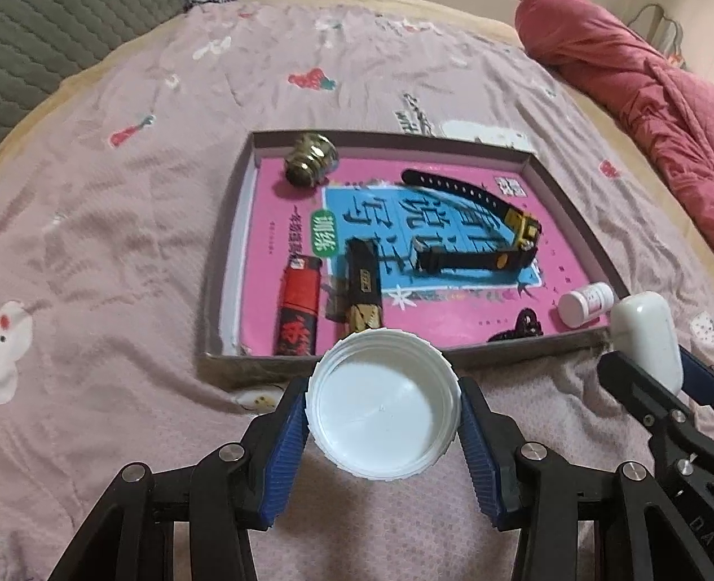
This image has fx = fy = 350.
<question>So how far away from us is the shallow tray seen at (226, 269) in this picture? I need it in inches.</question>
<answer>8.5 inches</answer>
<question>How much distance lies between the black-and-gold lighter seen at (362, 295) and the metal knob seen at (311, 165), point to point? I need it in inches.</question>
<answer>5.0 inches</answer>
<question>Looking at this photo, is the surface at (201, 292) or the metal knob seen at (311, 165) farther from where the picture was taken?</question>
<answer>the metal knob seen at (311, 165)</answer>
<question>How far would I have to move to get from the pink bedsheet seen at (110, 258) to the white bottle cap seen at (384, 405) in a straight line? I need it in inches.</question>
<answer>9.6 inches</answer>
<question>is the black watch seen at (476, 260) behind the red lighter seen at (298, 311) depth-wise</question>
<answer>yes</answer>
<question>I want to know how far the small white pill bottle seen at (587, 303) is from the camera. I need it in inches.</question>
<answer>8.3 inches</answer>
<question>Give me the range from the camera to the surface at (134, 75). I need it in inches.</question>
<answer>15.7 inches</answer>
